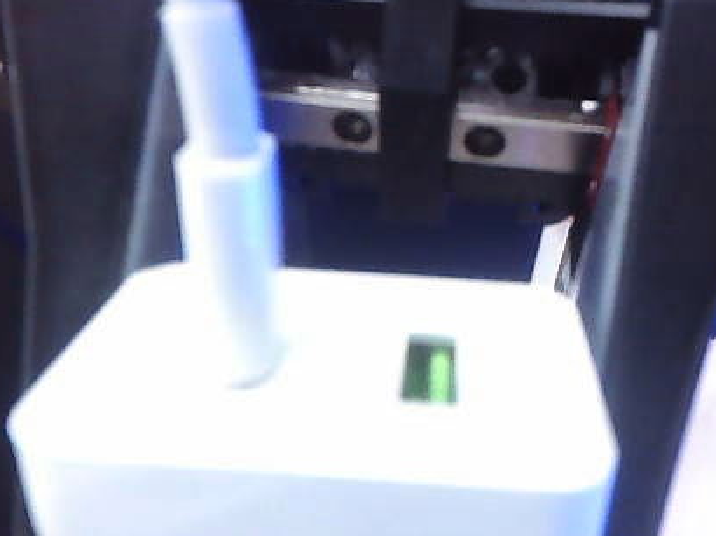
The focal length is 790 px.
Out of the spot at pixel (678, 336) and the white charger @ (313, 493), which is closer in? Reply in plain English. In this photo, of the spot at pixel (678, 336) and the white charger @ (313, 493), the one closer to the camera is the white charger @ (313, 493).
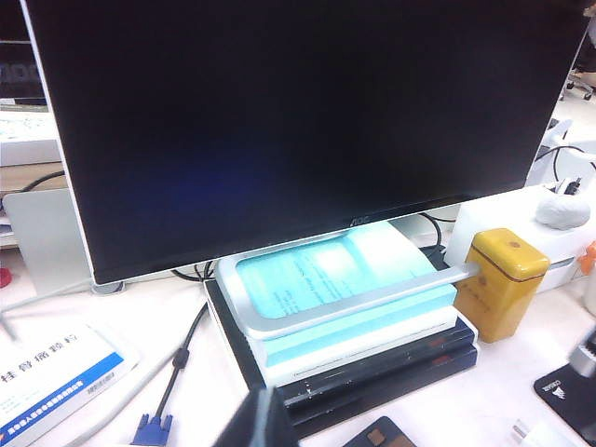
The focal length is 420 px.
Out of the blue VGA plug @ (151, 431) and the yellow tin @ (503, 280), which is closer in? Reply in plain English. In this photo, of the blue VGA plug @ (151, 431) and the yellow tin @ (503, 280), the one closer to the camera is the blue VGA plug.
